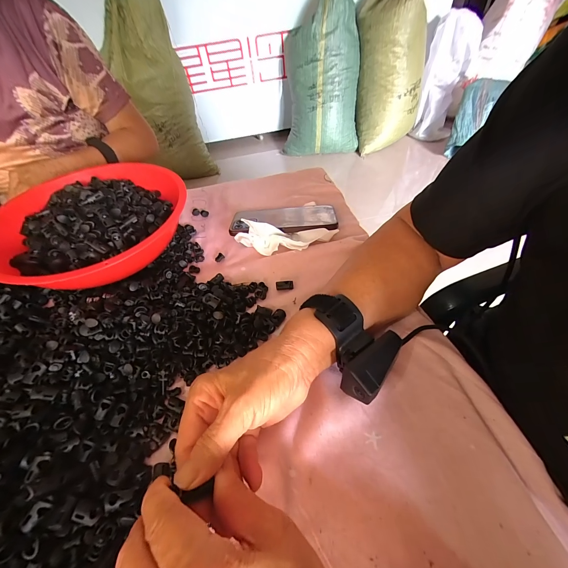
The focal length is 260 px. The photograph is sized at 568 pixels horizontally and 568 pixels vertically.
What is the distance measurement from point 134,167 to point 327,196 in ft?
1.04

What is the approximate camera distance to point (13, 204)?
1.304 ft

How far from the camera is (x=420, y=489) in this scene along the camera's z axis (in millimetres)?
208

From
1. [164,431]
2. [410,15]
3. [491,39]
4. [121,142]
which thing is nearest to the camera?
[164,431]

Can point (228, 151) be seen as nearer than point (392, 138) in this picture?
No

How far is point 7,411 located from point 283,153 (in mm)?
1731

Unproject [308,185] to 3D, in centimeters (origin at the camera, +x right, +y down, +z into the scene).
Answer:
(4.5, -18.2, 48.3)

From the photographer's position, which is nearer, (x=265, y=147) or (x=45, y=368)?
(x=45, y=368)

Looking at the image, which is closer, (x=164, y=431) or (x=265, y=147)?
(x=164, y=431)

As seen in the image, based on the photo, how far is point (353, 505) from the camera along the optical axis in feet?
0.67

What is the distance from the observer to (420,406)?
0.24 meters

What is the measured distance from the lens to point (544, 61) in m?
0.19

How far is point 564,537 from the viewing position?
19.6 cm

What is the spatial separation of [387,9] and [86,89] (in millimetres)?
1360

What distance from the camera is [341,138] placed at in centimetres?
150.9

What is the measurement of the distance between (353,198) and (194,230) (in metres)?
1.44

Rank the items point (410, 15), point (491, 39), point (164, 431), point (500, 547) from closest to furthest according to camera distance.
point (500, 547)
point (164, 431)
point (410, 15)
point (491, 39)

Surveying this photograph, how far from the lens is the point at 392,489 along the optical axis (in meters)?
0.21

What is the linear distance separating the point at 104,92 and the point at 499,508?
2.745 ft

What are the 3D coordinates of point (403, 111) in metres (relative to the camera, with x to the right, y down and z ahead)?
(0.643, -0.931, 1.407)

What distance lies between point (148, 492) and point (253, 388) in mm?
83

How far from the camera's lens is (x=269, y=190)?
479 millimetres

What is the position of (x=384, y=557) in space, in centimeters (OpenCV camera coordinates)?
(7.2, 19.6, 18.7)
